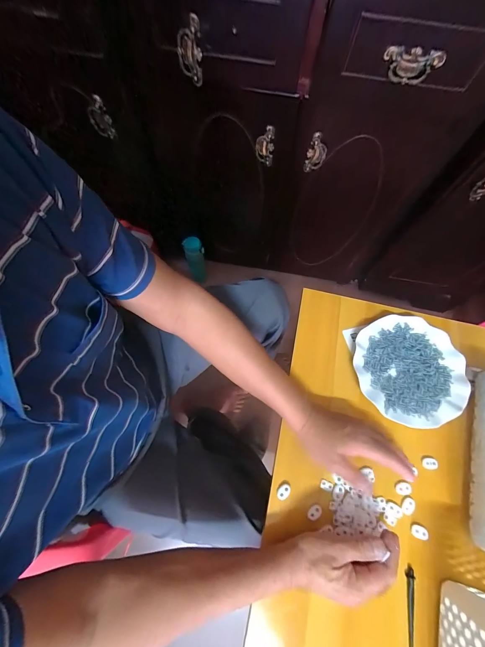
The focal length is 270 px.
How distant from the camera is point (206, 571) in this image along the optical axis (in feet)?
1.04

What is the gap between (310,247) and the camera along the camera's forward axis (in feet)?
2.91

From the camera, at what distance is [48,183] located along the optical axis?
0.21 metres

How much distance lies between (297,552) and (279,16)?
742mm

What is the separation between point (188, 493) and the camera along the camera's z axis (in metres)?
0.47

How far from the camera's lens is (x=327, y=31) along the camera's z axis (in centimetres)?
40.9

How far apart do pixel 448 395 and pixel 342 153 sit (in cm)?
52.2

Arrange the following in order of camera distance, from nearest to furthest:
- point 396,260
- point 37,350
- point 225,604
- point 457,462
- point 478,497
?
point 37,350
point 225,604
point 478,497
point 457,462
point 396,260

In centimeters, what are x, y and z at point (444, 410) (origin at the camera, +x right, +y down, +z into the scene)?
(32.1, 13.8, 42.6)

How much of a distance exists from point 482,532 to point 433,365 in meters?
0.23

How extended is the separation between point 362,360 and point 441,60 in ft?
1.53

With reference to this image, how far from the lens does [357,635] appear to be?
15.01 inches

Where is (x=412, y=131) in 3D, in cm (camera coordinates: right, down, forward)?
(34.9, -39.4, 54.9)

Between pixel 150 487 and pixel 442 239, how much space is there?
92.5 centimetres

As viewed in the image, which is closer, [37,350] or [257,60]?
[37,350]

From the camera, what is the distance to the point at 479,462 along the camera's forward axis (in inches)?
15.45

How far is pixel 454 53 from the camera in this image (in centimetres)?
38.6

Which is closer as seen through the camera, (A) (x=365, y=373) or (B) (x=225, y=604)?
(B) (x=225, y=604)

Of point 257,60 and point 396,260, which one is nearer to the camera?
point 257,60

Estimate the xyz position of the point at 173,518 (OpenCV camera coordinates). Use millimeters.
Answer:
(-113, 320, 441)

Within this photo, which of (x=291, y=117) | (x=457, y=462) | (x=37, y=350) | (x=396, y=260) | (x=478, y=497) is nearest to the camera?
(x=37, y=350)

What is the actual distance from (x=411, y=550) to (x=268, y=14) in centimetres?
79.6

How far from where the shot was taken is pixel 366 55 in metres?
0.41
